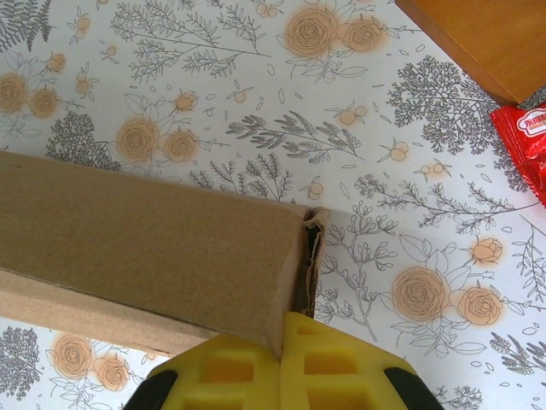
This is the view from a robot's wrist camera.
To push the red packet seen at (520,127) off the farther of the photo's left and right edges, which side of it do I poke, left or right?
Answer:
Right
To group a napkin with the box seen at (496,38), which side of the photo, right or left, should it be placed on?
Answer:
Right
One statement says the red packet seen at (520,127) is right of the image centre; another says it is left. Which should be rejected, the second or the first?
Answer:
The second
